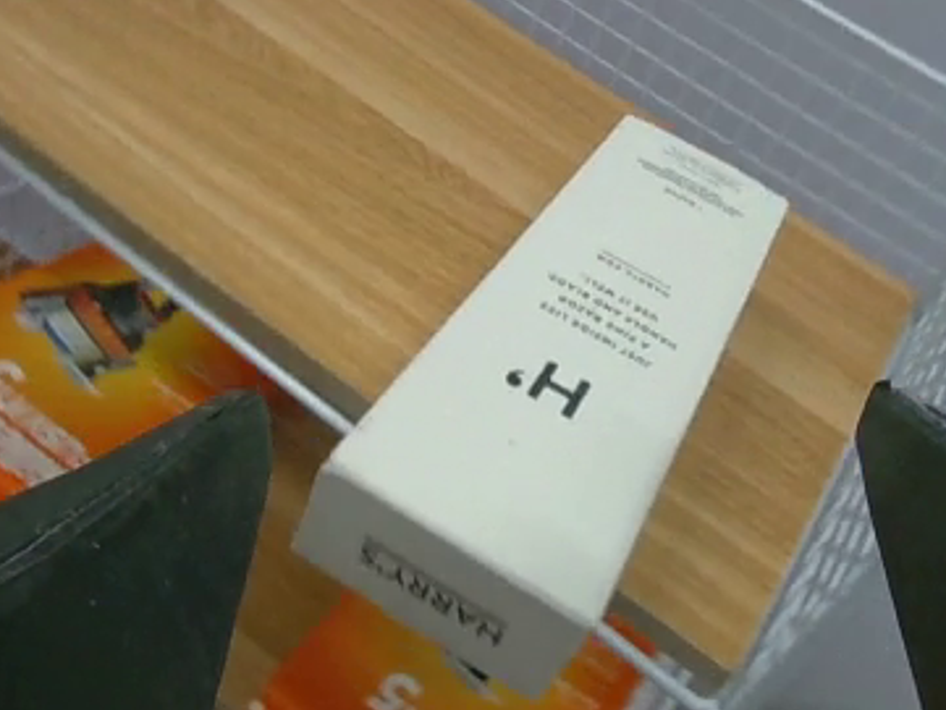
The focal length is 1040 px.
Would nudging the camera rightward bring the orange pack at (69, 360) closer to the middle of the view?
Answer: no
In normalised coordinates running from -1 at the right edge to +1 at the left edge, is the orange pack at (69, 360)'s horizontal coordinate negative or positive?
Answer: positive
